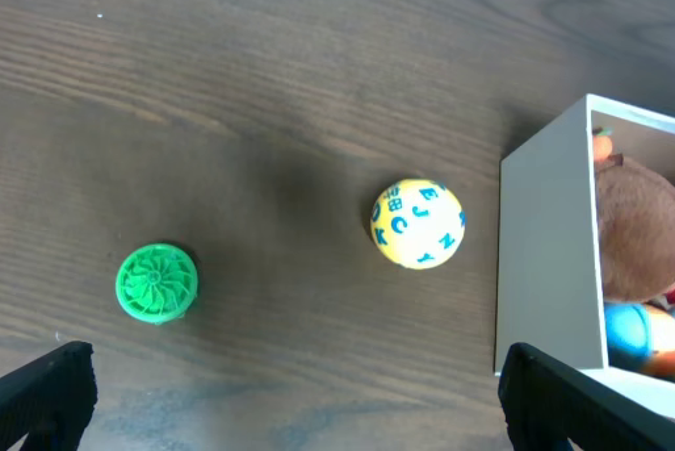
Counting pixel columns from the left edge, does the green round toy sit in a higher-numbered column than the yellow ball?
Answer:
No.
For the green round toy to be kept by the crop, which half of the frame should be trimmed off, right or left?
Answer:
Right.
